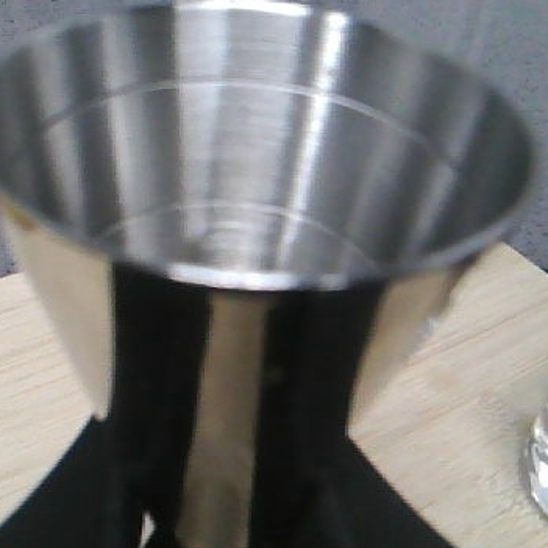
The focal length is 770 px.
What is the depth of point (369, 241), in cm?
9.7
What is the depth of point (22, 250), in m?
0.063
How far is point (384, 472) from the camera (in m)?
0.216
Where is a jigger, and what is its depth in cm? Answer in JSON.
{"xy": [247, 192], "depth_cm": 10.2}
